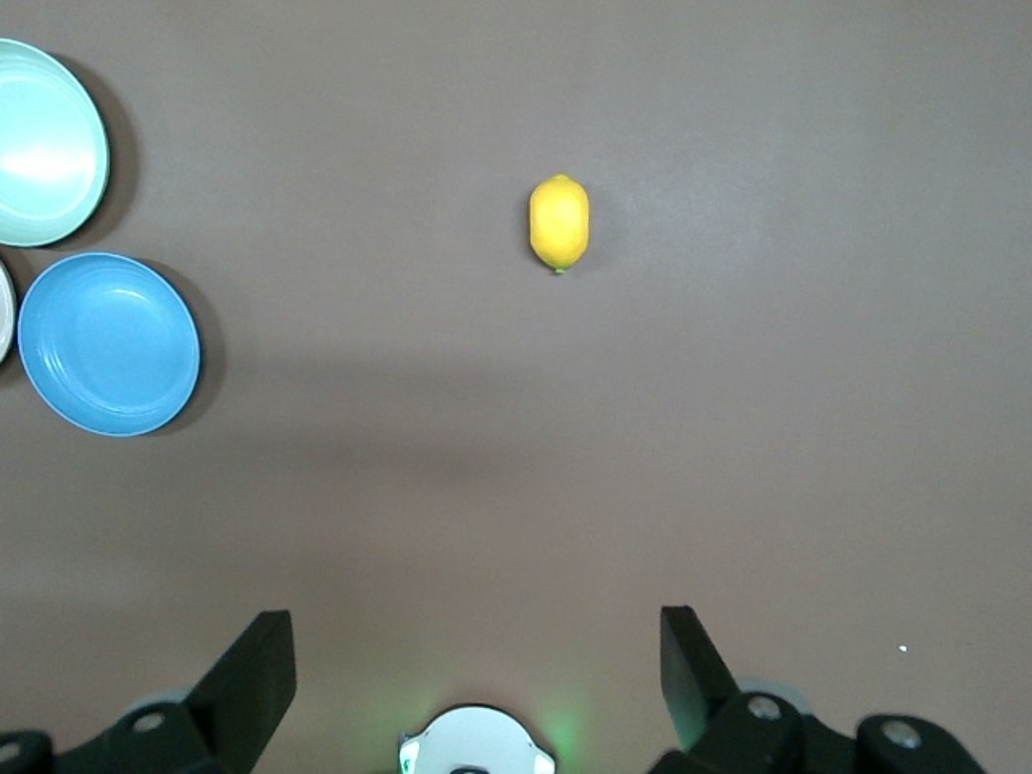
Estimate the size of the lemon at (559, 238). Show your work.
Actual size: about 9.3 cm
Opposite edges: (559, 174), (559, 273)
Apparent size = 273 - 174 = 99 px
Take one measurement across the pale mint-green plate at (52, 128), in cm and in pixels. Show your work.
Actual size: about 17.6 cm
Opposite edges: (54, 60), (54, 241)
Apparent size = 241 - 60 = 181 px
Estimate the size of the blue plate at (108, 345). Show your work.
Actual size: about 20.1 cm
Opposite edges: (40, 275), (177, 412)
Apparent size = sqrt((177 - 40)^2 + (412 - 275)^2) = 194 px
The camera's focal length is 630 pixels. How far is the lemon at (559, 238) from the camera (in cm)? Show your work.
Distance = focal length * actual size / apparent size = 630 * 9.3 / 99 = 59.2 cm
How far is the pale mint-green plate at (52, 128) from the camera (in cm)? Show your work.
Distance = focal length * actual size / apparent size = 630 * 17.6 / 181 = 61.3 cm
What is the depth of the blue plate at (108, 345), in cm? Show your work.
Distance = focal length * actual size / apparent size = 630 * 20.1 / 194 = 65.3 cm
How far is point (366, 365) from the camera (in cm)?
68.1
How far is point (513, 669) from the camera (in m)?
0.736
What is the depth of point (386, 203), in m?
0.650
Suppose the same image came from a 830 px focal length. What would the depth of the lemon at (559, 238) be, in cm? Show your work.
Distance = focal length * actual size / apparent size = 830 * 9.3 / 99 = 78.0 cm
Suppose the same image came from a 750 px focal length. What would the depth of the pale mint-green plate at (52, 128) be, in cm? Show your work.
Distance = focal length * actual size / apparent size = 750 * 17.6 / 181 = 72.9 cm
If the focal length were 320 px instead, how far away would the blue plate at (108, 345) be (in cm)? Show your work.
Distance = focal length * actual size / apparent size = 320 * 20.1 / 194 = 33.2 cm
